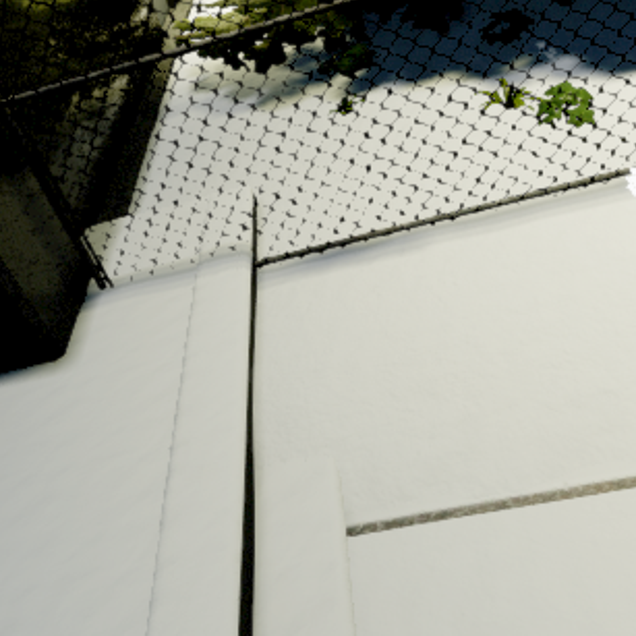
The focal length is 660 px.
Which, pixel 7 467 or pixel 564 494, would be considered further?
pixel 7 467

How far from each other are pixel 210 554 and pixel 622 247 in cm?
276

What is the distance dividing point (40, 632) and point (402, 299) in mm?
2467

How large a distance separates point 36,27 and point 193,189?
165 cm

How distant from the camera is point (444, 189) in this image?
4663 millimetres

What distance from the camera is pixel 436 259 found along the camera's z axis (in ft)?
13.3

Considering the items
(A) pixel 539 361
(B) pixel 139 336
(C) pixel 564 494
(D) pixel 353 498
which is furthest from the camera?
(B) pixel 139 336

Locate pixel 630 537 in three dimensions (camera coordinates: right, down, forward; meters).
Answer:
(1.22, 0.86, 2.57)

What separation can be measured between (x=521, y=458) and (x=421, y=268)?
4.79 ft

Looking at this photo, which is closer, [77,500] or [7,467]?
[77,500]

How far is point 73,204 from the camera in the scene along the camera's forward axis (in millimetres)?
5096

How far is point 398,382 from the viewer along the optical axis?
3335 millimetres

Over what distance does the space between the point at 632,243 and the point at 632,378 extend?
102cm

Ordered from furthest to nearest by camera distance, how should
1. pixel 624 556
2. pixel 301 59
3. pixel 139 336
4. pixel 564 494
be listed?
pixel 301 59 → pixel 139 336 → pixel 564 494 → pixel 624 556

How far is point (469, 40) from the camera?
6.66 metres

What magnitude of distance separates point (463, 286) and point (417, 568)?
1.71 m

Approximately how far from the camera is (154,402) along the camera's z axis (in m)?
3.44

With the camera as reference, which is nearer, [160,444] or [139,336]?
[160,444]

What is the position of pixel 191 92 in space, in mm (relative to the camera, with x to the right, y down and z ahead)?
(-1414, -2481, 7524)

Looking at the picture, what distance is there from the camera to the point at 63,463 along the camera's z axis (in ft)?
10.6

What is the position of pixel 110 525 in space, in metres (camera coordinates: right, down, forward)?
(-0.93, 0.93, 2.88)

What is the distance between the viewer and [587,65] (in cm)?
563

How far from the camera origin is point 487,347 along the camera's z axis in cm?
338
